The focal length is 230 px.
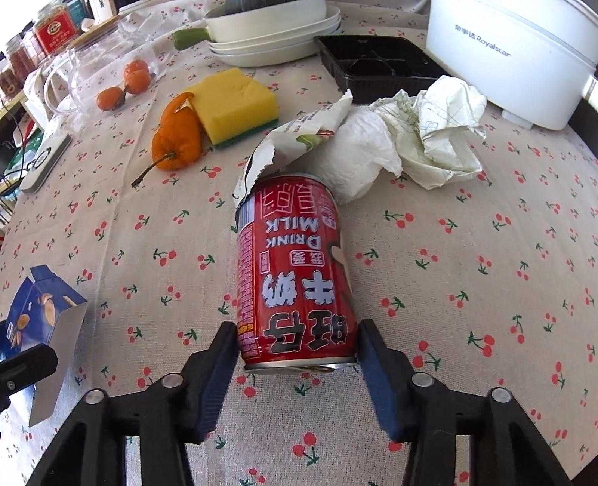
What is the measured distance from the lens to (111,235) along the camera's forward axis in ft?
0.58

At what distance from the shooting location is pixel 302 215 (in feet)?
0.38

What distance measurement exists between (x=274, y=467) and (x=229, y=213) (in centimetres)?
15.4

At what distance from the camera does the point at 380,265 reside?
0.14 metres

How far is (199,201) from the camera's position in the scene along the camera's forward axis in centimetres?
18.1

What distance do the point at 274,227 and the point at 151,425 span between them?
8.7cm

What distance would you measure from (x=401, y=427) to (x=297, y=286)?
59 mm

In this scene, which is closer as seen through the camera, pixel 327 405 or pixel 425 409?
pixel 425 409

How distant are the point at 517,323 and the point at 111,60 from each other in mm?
542

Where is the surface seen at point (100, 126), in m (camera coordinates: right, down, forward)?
(-0.274, -0.171, 0.266)

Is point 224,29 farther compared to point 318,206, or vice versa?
point 224,29

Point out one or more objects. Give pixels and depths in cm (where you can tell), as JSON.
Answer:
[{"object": "yellow sponge", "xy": [236, 101], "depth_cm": 18.9}, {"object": "black plastic tray", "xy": [378, 67], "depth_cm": 20.9}, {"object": "red milk can", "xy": [297, 277], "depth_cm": 9.8}, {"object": "orange pepper", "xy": [176, 138], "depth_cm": 18.2}, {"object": "white electric pot", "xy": [512, 56]}, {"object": "torn snack wrapper", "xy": [299, 138], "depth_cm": 12.6}]

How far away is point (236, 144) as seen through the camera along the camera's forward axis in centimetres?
20.5

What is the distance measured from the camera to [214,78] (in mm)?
215

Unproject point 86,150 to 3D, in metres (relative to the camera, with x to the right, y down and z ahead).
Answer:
(-0.271, -0.128, 0.244)

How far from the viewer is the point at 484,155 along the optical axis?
17.9 centimetres

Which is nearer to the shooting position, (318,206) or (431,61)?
(318,206)

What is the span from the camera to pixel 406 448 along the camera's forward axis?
0.309 feet
